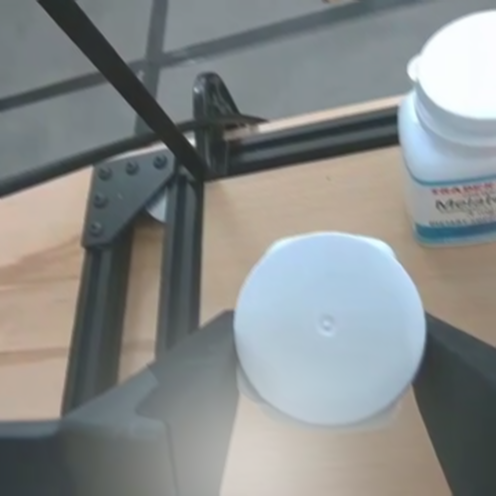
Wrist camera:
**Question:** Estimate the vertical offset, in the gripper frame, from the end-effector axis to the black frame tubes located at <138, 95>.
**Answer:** 5.3 cm up

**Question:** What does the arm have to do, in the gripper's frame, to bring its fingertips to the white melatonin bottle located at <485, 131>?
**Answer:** 4.4 cm to the right, 4.5 cm up, 2.7 cm forward

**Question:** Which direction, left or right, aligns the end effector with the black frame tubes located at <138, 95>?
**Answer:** left

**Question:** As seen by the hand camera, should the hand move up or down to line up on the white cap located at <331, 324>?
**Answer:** up

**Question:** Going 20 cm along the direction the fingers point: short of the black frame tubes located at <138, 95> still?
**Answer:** no

